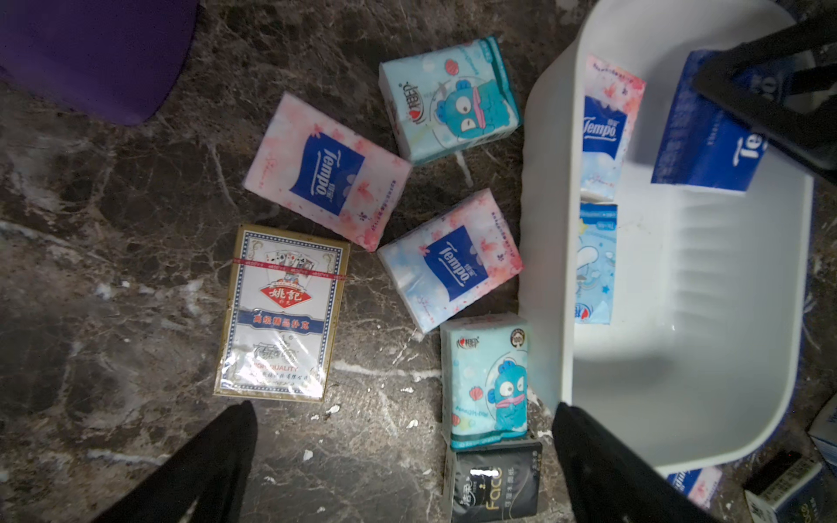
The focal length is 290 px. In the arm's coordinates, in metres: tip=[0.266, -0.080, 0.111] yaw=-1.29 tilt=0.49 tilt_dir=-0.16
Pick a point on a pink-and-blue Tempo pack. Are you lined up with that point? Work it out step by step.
Pink-and-blue Tempo pack: at (451, 265)
Spot straight below the gripper: (377, 332)
Error right in the image ~ 0.039 m
Error up in the image ~ 0.042 m
Image right, in the arm's axes = (cos(yaw), sin(yaw)) = (cos(-1.29), sin(-1.29)) = (0.277, -0.961)
Image up, in the arm's axes = (-sin(yaw), cos(yaw)) = (0.961, 0.277)
Move = error right * image right + error up * image up = 0.039 * (0.277, -0.961) + 0.042 * (0.961, 0.277) = (0.051, -0.026) m
Goal = tip + move = (0.266, -0.080) + (0.051, -0.026) = (0.317, -0.106) m
Distance to move = sqrt(0.051**2 + (-0.026)**2) = 0.057 m
Lined up (within 0.02 m)? 0.057 >= 0.02, so no
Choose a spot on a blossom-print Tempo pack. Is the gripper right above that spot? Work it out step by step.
Blossom-print Tempo pack: at (604, 131)
Spot straight below the gripper: (377, 332)
Error right in the image ~ 0.134 m
Error up in the image ~ 0.117 m
Image right, in the arm's axes = (cos(yaw), sin(yaw)) = (cos(-1.29), sin(-1.29)) = (0.277, -0.961)
Image up, in the arm's axes = (-sin(yaw), cos(yaw)) = (0.961, 0.277)
Move = error right * image right + error up * image up = 0.134 * (0.277, -0.961) + 0.117 * (0.961, 0.277) = (0.150, -0.096) m
Goal = tip + move = (0.266, -0.080) + (0.150, -0.096) = (0.416, -0.176) m
Distance to move = sqrt(0.150**2 + (-0.096)**2) = 0.178 m
Lined up (within 0.02 m)? 0.178 >= 0.02, so no
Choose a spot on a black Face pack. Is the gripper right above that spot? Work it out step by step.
Black Face pack: at (496, 480)
Spot straight below the gripper: (377, 332)
Error right in the image ~ 0.074 m
Error up in the image ~ -0.090 m
Image right, in the arm's axes = (cos(yaw), sin(yaw)) = (cos(-1.29), sin(-1.29)) = (0.277, -0.961)
Image up, in the arm's axes = (-sin(yaw), cos(yaw)) = (0.961, 0.277)
Move = error right * image right + error up * image up = 0.074 * (0.277, -0.961) + (-0.090) * (0.961, 0.277) = (-0.066, -0.096) m
Goal = tip + move = (0.266, -0.080) + (-0.066, -0.096) = (0.200, -0.176) m
Distance to move = sqrt((-0.066)**2 + (-0.096)**2) = 0.116 m
Lined up (within 0.02 m)? 0.116 >= 0.02, so no
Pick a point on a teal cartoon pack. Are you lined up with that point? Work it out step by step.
Teal cartoon pack: at (451, 100)
Spot straight below the gripper: (377, 332)
Error right in the image ~ 0.039 m
Error up in the image ~ 0.128 m
Image right, in the arm's axes = (cos(yaw), sin(yaw)) = (cos(-1.29), sin(-1.29)) = (0.277, -0.961)
Image up, in the arm's axes = (-sin(yaw), cos(yaw)) = (0.961, 0.277)
Move = error right * image right + error up * image up = 0.039 * (0.277, -0.961) + 0.128 * (0.961, 0.277) = (0.134, -0.002) m
Goal = tip + move = (0.266, -0.080) + (0.134, -0.002) = (0.400, -0.082) m
Distance to move = sqrt(0.134**2 + (-0.002)**2) = 0.134 m
Lined up (within 0.02 m)? 0.134 >= 0.02, so no
